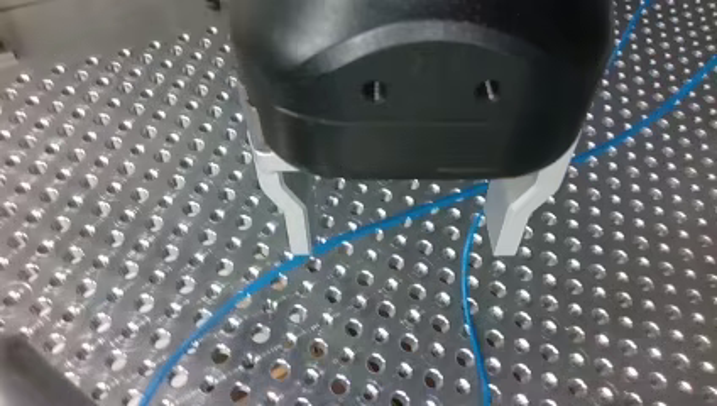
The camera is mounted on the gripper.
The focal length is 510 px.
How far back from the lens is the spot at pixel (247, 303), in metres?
0.253 metres
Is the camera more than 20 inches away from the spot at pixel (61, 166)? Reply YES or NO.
NO
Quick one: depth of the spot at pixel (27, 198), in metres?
0.266 metres
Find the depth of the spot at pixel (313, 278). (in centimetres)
26.6 centimetres
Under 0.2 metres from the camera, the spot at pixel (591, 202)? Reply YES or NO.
NO
